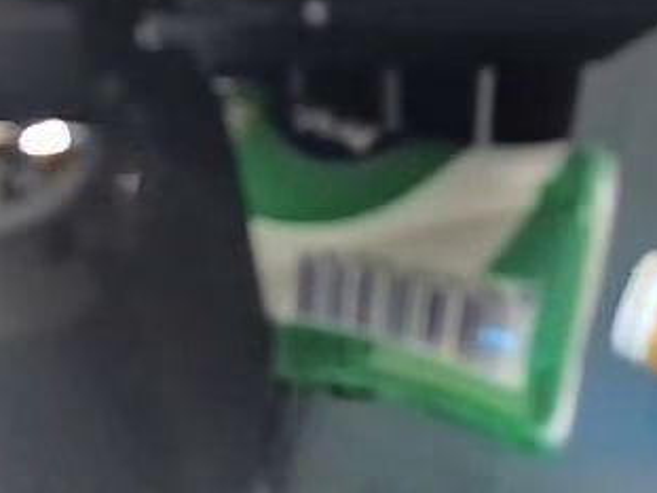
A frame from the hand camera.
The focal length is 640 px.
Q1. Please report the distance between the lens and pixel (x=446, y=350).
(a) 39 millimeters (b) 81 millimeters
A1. b

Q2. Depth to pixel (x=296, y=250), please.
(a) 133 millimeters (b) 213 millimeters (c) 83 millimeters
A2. c

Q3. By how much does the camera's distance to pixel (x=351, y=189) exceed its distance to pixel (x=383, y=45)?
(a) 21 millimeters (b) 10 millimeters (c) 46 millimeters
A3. a

